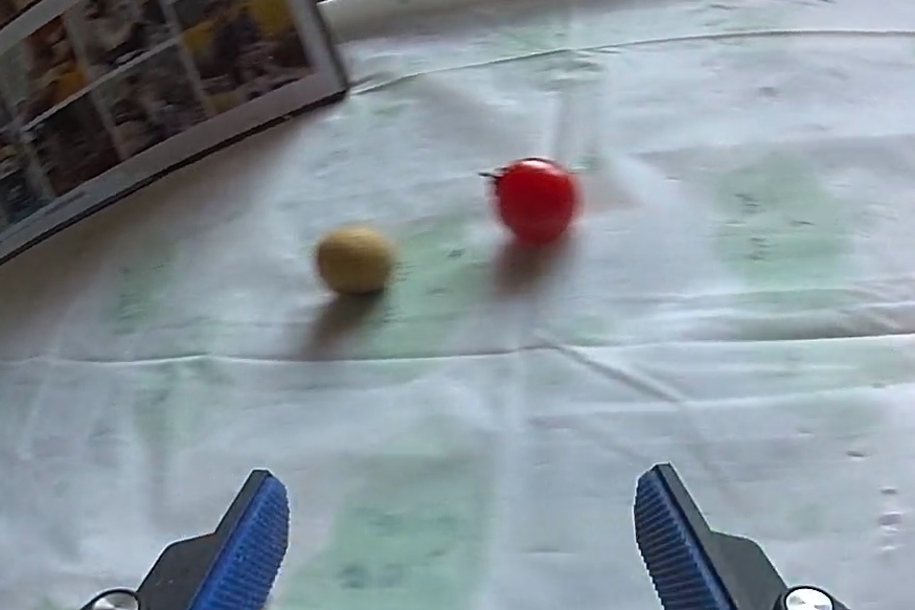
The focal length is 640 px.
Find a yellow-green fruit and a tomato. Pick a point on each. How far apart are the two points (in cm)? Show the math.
Yellow-green fruit: pixel (353, 257), depth ≈ 21.4 cm
Tomato: pixel (536, 198), depth ≈ 20.5 cm
Gap across the image ≈ 6.3 cm
Depth gap = 21.4 - 20.5 = 0.9 cm
Straight-line distance = √(gap across the image² + depth gap²) = √(6.3² + 0.9²) = 6.4 cm
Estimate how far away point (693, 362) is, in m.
0.17
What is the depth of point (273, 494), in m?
0.11
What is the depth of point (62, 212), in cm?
36.3
